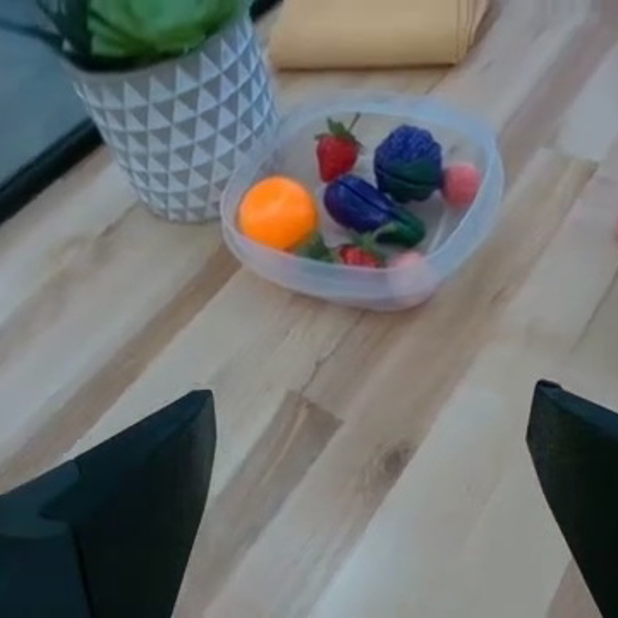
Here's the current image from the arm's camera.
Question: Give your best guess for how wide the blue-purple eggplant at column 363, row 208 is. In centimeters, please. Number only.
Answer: 3.2

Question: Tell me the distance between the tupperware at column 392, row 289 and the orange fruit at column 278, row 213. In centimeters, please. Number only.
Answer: 9.2

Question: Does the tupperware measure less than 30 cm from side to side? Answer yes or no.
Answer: yes

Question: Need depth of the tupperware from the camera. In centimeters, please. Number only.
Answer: 31.6

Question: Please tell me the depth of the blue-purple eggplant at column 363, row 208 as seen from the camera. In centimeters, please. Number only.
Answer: 37.2

